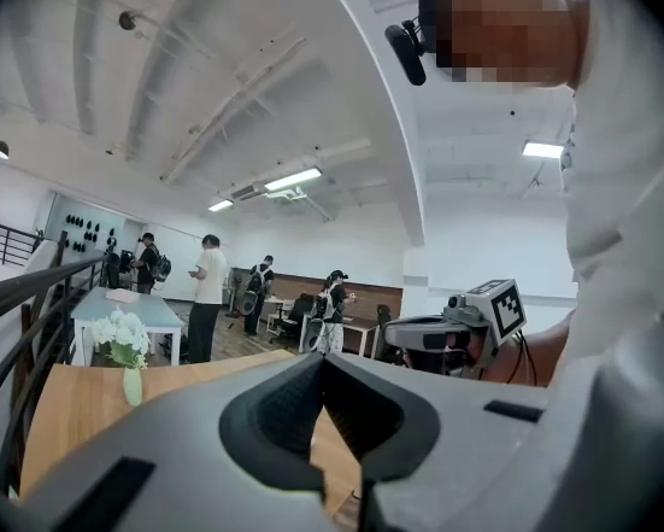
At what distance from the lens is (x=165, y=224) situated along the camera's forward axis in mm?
3977

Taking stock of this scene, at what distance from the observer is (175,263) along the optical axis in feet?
13.917

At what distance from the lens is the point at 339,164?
289.2cm

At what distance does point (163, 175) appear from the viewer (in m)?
3.547

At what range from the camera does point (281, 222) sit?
475.1cm

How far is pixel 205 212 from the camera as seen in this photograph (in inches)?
192.60

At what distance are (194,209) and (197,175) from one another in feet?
4.748

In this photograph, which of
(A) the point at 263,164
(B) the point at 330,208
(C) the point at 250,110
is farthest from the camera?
(B) the point at 330,208

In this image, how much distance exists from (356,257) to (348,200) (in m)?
1.247

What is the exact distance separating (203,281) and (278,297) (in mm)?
2772

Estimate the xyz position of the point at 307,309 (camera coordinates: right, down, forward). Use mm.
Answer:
(-503, 919, 3746)

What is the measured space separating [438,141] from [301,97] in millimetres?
1900

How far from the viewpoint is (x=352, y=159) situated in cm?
275.1

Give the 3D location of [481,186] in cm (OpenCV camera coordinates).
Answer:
(255.5, -133.9, 249.1)

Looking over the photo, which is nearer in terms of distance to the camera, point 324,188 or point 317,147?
point 317,147

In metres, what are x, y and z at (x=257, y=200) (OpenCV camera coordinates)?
(-1.921, -1.700, 4.327)

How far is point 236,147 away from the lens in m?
2.734

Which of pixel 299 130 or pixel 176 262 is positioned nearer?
pixel 299 130

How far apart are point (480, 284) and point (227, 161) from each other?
17.042 ft

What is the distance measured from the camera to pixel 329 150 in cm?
266.3

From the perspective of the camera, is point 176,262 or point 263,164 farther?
point 176,262

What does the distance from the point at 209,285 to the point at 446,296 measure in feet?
11.242

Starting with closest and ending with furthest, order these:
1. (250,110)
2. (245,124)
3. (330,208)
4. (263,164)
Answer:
(250,110)
(245,124)
(263,164)
(330,208)
